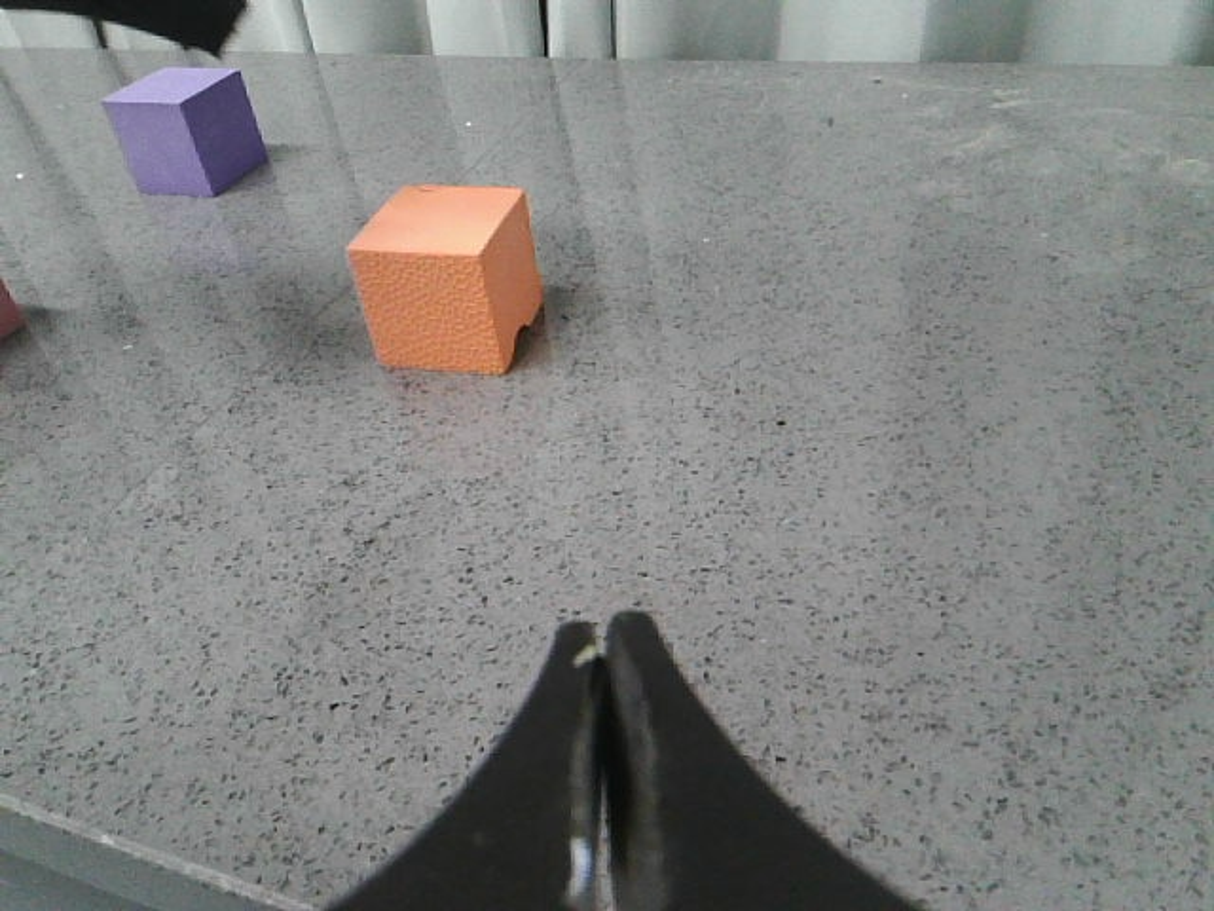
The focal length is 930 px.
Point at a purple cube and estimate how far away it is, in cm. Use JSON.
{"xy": [183, 122], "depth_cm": 55.9}
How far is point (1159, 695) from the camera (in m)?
0.259
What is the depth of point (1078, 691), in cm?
26.2
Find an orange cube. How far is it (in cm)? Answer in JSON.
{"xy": [444, 270], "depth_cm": 38.0}
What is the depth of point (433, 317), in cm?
39.8
